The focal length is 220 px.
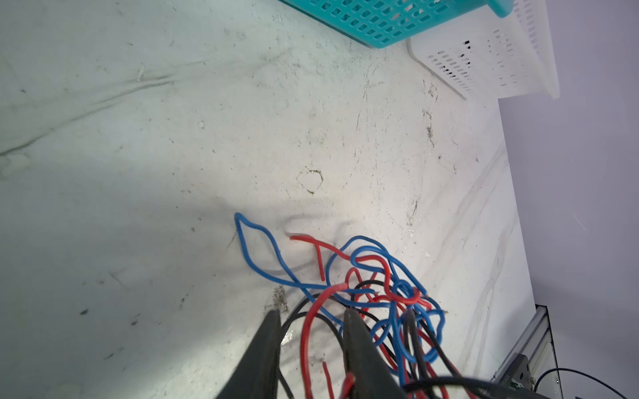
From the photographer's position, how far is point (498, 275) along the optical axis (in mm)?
382

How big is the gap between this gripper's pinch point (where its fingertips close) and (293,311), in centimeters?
6.7

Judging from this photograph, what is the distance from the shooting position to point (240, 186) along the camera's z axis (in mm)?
146

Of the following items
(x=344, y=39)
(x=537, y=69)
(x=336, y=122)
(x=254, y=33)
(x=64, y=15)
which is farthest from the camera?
(x=537, y=69)

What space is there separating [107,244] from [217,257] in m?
0.050

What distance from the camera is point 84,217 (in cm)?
10.2

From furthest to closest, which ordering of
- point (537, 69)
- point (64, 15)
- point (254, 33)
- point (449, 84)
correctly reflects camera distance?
point (449, 84)
point (537, 69)
point (254, 33)
point (64, 15)

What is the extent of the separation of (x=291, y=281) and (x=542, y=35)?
51.0cm

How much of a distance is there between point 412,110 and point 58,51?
0.306m

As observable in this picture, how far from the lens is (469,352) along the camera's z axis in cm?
28.8

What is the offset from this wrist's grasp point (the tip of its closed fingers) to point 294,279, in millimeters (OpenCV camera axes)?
(-13, 3, 63)

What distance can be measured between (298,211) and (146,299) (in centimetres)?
9.8

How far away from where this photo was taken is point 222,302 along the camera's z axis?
131 mm

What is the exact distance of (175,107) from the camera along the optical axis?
0.130m

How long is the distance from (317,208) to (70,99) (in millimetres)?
147

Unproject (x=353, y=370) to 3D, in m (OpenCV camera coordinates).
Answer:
(0.013, 0.053, 0.073)

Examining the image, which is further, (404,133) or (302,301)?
(404,133)

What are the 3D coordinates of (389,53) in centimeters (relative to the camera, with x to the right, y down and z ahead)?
(9.2, -16.2, 27.2)

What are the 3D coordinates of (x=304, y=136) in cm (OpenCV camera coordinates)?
(-0.8, -4.5, 18.0)

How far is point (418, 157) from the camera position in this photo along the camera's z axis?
279mm

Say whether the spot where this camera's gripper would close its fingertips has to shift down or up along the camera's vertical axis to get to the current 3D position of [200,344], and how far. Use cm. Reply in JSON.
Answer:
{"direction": "down", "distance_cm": 2.4}

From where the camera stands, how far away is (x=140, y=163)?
0.384 ft

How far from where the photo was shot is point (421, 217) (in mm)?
265

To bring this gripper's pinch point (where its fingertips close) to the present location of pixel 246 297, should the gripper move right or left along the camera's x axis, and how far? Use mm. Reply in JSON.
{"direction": "left", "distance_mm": 41}

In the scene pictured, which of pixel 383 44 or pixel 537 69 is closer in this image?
pixel 383 44

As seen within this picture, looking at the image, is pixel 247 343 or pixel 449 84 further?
pixel 449 84

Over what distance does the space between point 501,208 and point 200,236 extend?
52.9cm
